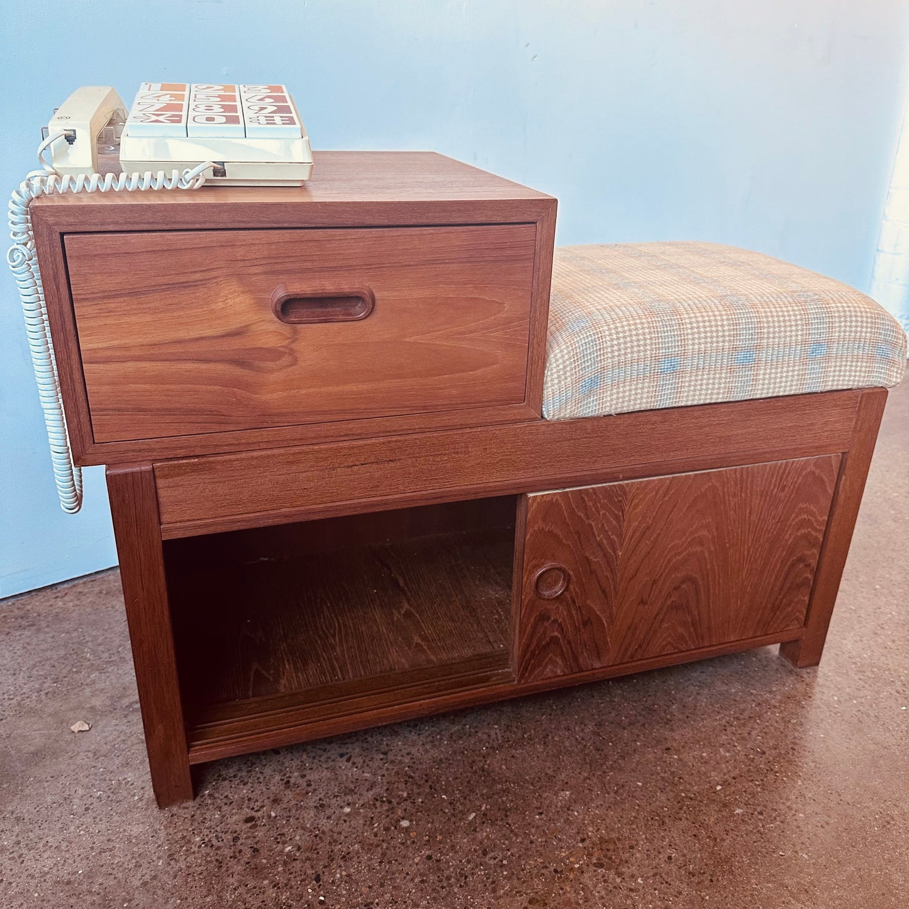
The coiled telephone cord at (x=36, y=294) and the wooden drawer at (x=297, y=326) sit about 220 millimeters from each other.
Relative to the camera, the wooden drawer at (x=297, y=326) sits at a depth of 1119 millimeters.
The vector from pixel (x=809, y=477) to pixel (x=146, y=347) has a length of 716 millimeters.
Seen from the camera, the teak telephone table lies at a depth of 1206 millimeters.
